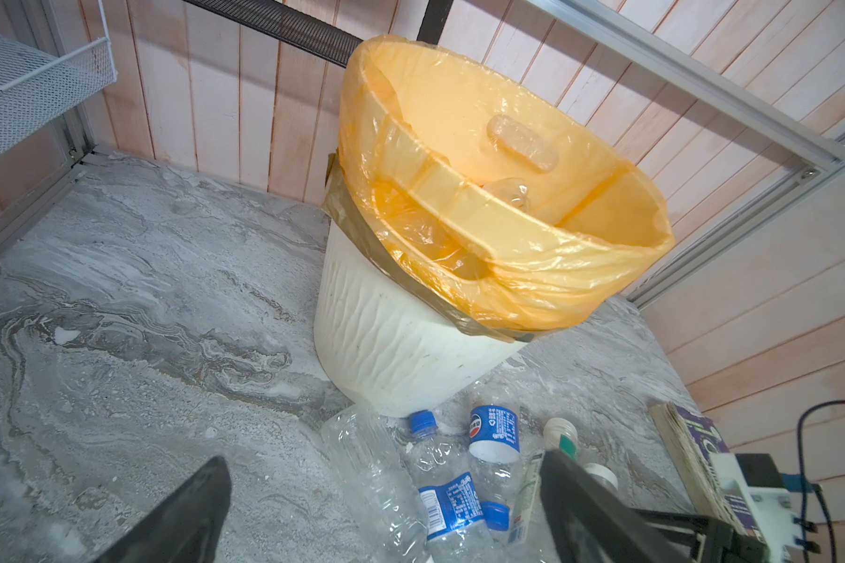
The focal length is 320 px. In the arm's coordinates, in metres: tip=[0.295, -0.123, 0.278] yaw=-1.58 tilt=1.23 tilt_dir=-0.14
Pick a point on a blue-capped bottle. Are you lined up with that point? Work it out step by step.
Blue-capped bottle: at (458, 540)
Going straight down, the gripper lands at: (284, 558)
Offset right in the picture ≈ 0.153 m
Offset up in the picture ≈ 0.011 m
Picture right, in the arm's axes = (cos(yaw), sin(yaw)) = (cos(-1.58), sin(-1.58)) = (-0.009, -1.000)
Picture up, in the arm's axes = (-sin(yaw), cos(yaw)) = (1.000, -0.009)
Move = offset right × picture right + offset up × picture up = 0.153 × (-0.009, -1.000) + 0.011 × (1.000, -0.009) = (0.010, -0.153) m
New position = tip + move = (0.295, -0.123) + (0.010, -0.153) = (0.305, -0.276) m
Length of the move = √(0.010² + (-0.153)²) = 0.153 m
Lined up (within 0.02 m)? 0.153 ≥ 0.02, so no
